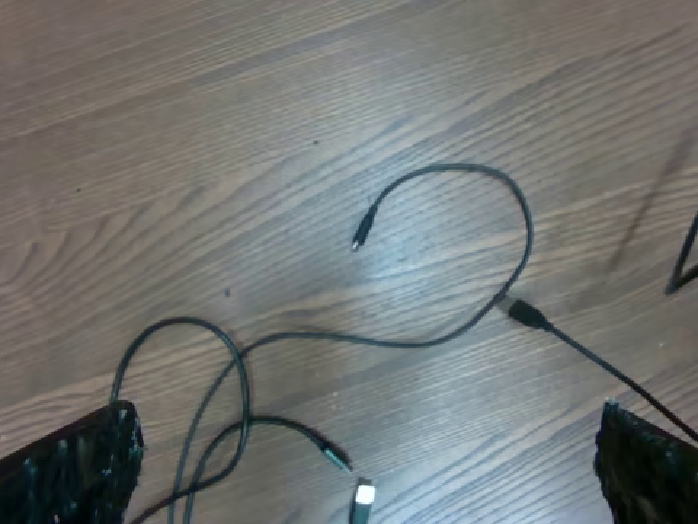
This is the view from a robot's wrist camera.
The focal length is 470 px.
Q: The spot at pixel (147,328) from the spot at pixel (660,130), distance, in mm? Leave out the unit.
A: 479
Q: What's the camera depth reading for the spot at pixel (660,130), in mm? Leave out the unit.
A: 405
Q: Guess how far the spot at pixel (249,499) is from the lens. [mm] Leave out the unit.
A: 397
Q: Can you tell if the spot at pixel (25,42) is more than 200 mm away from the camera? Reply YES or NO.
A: YES
